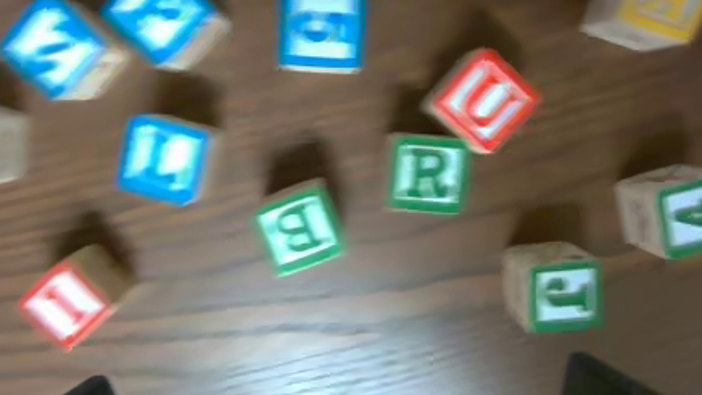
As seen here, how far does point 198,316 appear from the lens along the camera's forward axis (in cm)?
24.9

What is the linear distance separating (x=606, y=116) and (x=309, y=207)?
14.0 centimetres

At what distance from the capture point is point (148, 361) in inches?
9.93

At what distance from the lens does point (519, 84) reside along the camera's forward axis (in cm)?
20.6

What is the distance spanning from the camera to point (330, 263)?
247 mm

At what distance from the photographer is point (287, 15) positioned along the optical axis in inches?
7.86

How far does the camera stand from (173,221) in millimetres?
242

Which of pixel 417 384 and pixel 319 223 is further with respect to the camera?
pixel 417 384

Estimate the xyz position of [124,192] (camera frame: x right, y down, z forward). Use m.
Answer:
(-0.106, -0.002, 0.238)

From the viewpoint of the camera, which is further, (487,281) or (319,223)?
(487,281)

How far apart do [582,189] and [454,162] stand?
7.4cm

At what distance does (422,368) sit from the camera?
25.7 centimetres

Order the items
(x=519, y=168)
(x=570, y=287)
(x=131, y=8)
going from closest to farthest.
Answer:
1. (x=131, y=8)
2. (x=570, y=287)
3. (x=519, y=168)

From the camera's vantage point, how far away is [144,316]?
248 millimetres

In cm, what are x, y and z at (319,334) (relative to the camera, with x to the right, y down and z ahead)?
(-1.6, 6.7, 25.3)

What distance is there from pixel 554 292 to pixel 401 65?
0.384 ft

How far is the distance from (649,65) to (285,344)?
20.9cm

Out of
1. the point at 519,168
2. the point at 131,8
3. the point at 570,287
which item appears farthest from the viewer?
the point at 519,168

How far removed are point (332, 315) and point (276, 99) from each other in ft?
0.345

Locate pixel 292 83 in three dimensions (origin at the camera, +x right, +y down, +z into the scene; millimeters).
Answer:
(-26, -50, 233)

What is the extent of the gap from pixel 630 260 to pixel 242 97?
0.196 m

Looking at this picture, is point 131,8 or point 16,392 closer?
point 131,8

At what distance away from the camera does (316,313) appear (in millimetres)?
251
